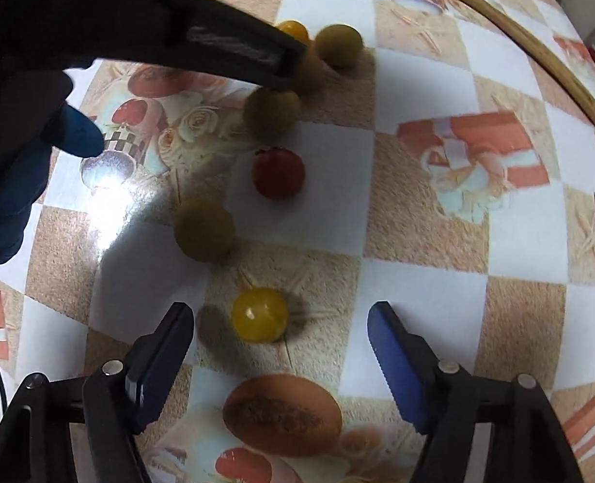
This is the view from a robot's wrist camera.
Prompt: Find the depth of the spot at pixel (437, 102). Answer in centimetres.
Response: About 14.2cm

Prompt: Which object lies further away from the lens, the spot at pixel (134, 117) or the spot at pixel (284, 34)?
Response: The spot at pixel (134, 117)

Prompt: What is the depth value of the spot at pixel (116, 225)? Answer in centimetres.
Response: About 13.6cm

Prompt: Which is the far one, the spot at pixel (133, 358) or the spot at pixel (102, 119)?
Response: The spot at pixel (102, 119)

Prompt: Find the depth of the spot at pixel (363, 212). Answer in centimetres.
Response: About 13.2cm

